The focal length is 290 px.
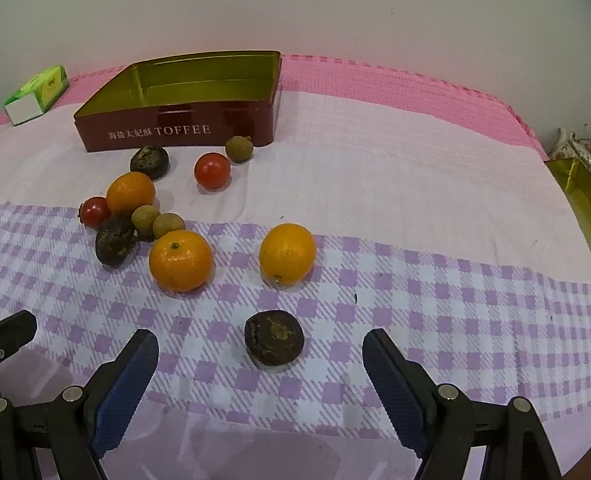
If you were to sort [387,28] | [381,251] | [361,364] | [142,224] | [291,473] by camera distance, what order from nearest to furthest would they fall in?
[291,473] < [361,364] < [142,224] < [381,251] < [387,28]

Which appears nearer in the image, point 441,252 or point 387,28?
point 441,252

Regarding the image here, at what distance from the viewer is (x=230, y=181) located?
9.88 inches

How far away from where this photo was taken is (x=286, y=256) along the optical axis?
0.177 metres

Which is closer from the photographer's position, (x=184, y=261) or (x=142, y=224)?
(x=184, y=261)

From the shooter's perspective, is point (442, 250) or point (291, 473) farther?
point (442, 250)

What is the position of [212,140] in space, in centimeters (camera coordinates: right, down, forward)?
(-8.2, -10.2, 27.8)

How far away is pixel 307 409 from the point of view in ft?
0.484

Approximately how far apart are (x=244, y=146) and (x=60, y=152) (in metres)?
0.262

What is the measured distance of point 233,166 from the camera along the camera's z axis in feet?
0.864

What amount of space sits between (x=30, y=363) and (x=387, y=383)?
234 mm

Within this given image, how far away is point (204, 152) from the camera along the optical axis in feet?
0.908

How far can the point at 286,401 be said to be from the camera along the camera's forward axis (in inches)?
5.89

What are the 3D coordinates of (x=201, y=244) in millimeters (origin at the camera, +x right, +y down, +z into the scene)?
(-59, 3, 177)

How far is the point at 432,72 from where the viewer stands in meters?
0.443

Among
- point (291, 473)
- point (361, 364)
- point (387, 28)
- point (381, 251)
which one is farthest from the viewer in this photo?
point (387, 28)

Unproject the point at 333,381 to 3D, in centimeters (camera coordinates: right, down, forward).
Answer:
(2.4, 8.3, 15.9)

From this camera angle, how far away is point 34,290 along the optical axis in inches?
6.66

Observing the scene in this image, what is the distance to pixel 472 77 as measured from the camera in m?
0.431

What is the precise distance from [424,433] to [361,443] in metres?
0.098

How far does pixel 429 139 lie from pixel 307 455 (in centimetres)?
34.9

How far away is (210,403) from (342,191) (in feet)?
0.637
